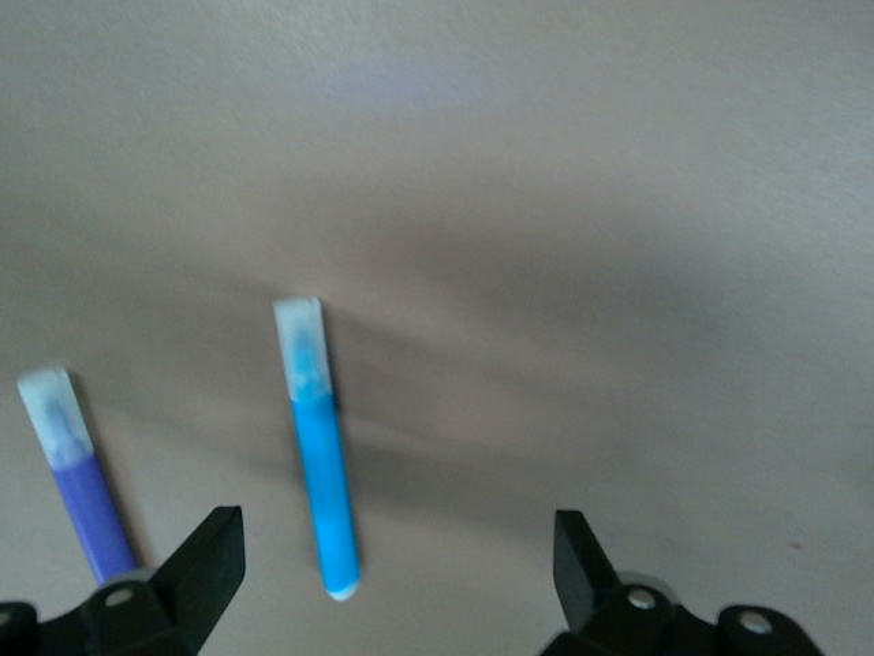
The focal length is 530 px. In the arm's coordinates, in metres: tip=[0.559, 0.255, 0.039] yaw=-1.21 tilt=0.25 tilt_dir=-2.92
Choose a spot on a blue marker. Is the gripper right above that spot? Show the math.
Blue marker: pixel (316, 458)
Going straight down, the gripper lands at: (415, 440)
Gap right in the picture ≈ -0.037 m
Gap up in the picture ≈ -0.002 m
Picture right, in the arm's axes = (cos(yaw), sin(yaw)) = (cos(-1.21), sin(-1.21)) = (0.353, -0.936)
Picture up, in the arm's axes = (-sin(yaw), cos(yaw)) = (0.936, 0.353)
Move = gap right * picture right + gap up * picture up = -0.037 * (0.353, -0.936) + (-0.002) * (0.936, 0.353) = (-0.015, 0.034) m
Goal = tip + move = (0.559, 0.255) + (-0.015, 0.034) = (0.544, 0.289) m
Distance to move = sqrt((-0.015)^2 + 0.034^2) = 0.037 m
Lined up (within 0.02 m)? 0.037 >= 0.02, so no
